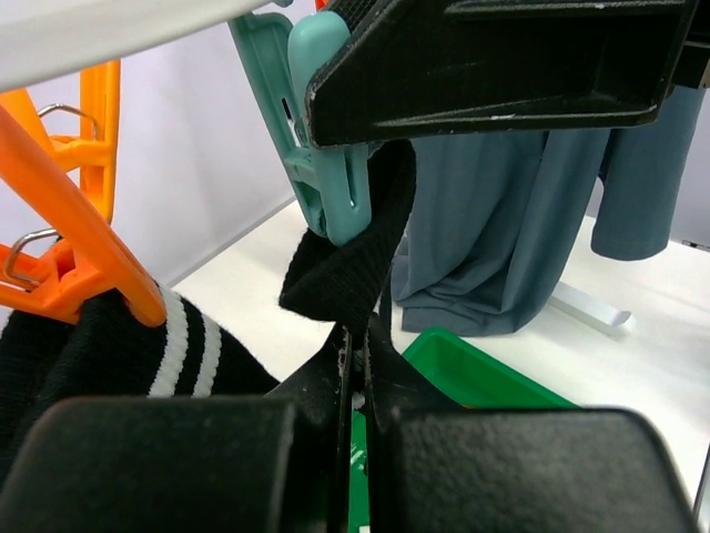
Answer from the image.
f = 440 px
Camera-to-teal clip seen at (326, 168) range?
9.8cm
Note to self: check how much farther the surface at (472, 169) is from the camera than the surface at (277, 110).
35.6cm
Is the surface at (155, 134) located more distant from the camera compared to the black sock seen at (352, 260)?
yes
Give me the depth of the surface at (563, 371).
51.7cm
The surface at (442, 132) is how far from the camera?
9.6cm
